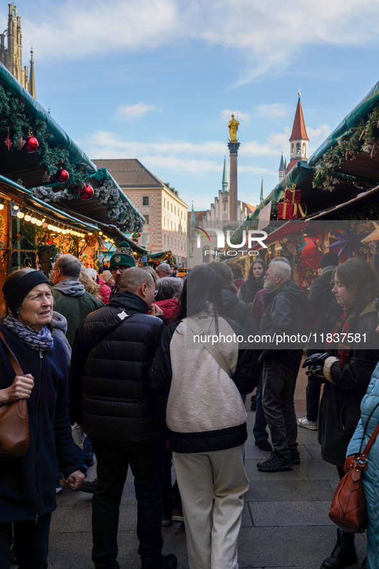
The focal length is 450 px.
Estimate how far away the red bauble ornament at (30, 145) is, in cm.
519.1
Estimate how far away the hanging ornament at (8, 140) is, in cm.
488.7
